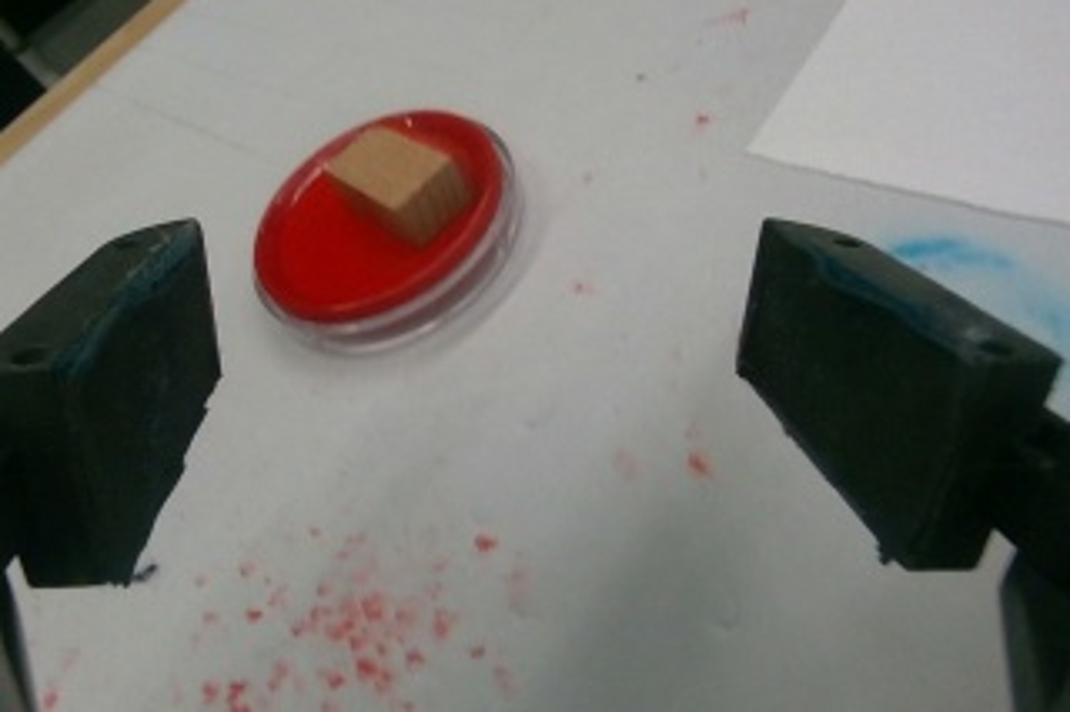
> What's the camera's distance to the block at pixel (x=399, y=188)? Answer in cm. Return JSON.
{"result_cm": 17.9}
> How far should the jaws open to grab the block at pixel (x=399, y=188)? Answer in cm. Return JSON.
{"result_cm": 2.1}
